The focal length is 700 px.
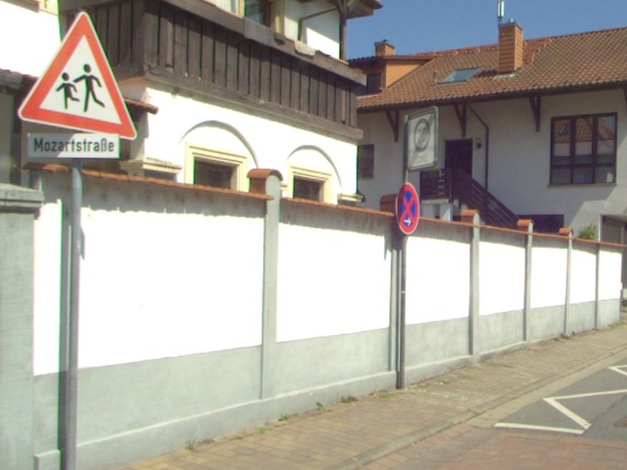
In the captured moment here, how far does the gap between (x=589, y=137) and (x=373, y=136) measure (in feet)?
26.9

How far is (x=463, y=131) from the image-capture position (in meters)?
24.4

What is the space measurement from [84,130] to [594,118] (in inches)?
784

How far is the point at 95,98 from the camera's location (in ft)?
16.4

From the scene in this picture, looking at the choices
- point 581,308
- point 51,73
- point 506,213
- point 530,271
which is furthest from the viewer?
point 506,213

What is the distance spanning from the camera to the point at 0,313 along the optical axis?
4.68 m

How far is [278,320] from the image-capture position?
6.67 meters

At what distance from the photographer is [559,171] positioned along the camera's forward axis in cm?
2256

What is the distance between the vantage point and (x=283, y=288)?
22.5 feet

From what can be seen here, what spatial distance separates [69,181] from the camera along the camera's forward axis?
9.93 m

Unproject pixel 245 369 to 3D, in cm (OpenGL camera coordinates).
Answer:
(-58, -115, -636)

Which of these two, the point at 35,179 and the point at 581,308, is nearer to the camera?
the point at 35,179

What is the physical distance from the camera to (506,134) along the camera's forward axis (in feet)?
76.6

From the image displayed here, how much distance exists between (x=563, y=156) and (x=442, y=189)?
4509 mm

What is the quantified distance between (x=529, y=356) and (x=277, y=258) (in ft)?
20.3

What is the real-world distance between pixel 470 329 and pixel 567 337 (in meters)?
4.43

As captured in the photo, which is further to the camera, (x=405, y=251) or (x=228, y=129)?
(x=228, y=129)

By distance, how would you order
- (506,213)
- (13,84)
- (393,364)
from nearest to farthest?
1. (13,84)
2. (393,364)
3. (506,213)

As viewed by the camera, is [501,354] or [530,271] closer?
[501,354]

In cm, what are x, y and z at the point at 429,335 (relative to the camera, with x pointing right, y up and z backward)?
(156, -129, -919)

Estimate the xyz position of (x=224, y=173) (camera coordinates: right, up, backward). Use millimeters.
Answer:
(-1224, 837, -10453)

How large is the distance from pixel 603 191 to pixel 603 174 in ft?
2.31

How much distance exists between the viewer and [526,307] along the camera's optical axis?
1198 centimetres
